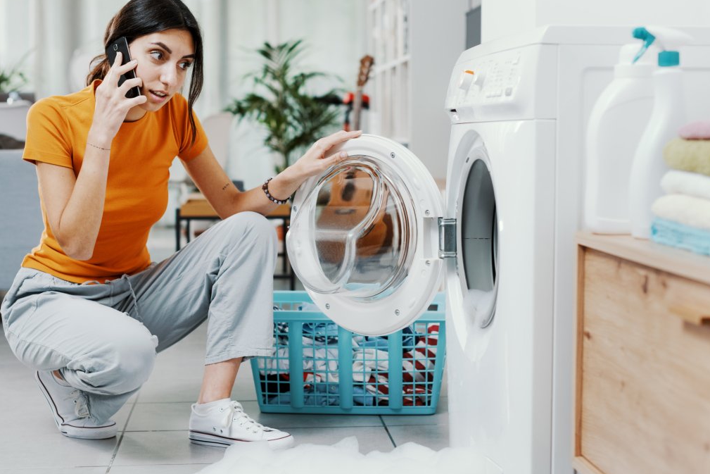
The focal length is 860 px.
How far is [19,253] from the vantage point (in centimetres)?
293

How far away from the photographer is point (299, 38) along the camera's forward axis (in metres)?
6.72

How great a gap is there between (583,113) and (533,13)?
0.39 meters

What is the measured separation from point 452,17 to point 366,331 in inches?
104

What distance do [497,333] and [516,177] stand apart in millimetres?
256

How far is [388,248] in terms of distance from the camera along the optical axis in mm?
1800

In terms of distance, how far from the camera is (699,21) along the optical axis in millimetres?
1605

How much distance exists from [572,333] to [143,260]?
3.54 ft

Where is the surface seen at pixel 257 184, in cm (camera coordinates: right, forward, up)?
(-76, 674, 42)

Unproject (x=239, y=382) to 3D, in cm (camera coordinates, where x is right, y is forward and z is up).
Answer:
(-31, 234, -40)

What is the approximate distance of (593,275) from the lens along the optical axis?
1194 mm

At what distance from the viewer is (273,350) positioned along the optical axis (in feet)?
5.97

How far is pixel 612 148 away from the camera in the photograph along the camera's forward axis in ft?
4.05

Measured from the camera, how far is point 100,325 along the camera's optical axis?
1.69 metres

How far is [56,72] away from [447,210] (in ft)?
18.6

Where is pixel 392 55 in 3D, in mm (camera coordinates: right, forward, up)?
(207, 4788, 1012)

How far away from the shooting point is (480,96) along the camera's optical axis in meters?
1.41

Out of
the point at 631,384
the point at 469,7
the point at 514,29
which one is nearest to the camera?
the point at 631,384

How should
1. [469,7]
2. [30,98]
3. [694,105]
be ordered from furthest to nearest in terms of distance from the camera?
1. [30,98]
2. [469,7]
3. [694,105]

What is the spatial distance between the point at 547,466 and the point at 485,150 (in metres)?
0.51

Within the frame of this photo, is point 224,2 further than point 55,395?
Yes

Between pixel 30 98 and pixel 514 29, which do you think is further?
pixel 30 98

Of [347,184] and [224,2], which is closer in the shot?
[347,184]
